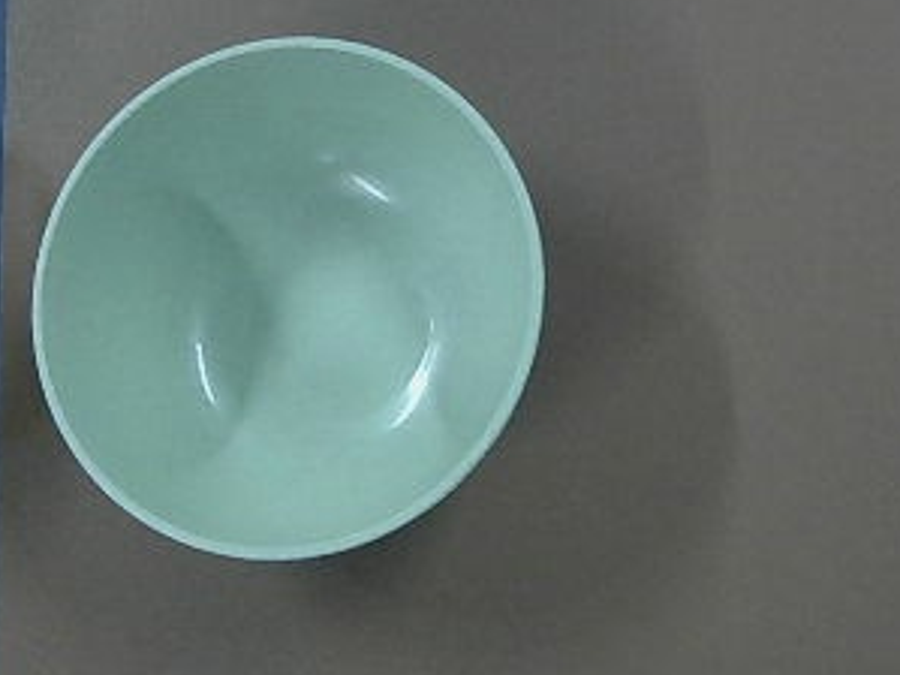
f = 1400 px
The pale-green bowl has a width of 13 centimetres.
